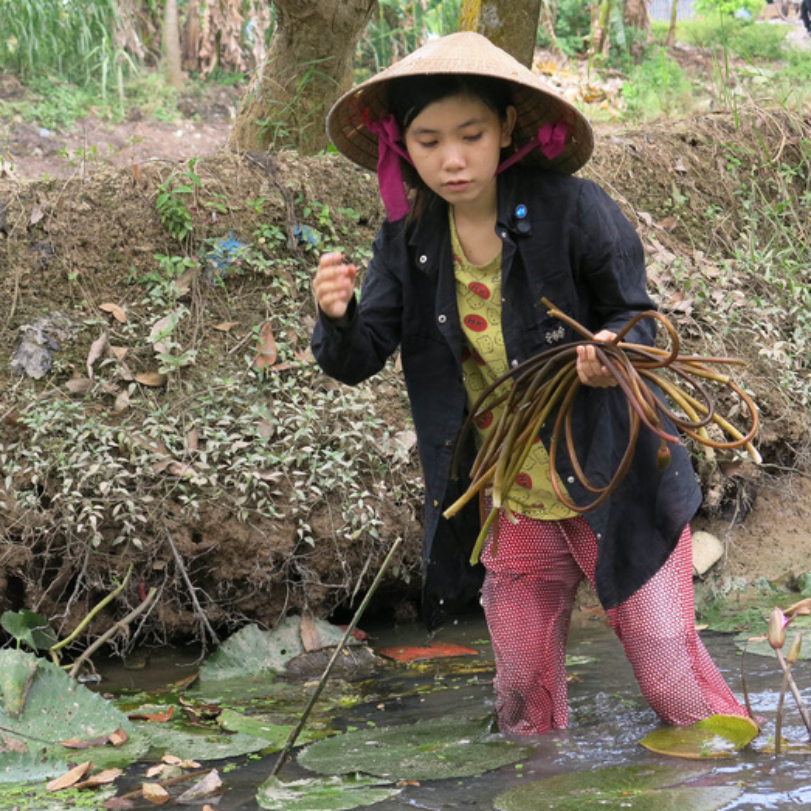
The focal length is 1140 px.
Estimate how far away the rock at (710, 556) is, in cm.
464.8
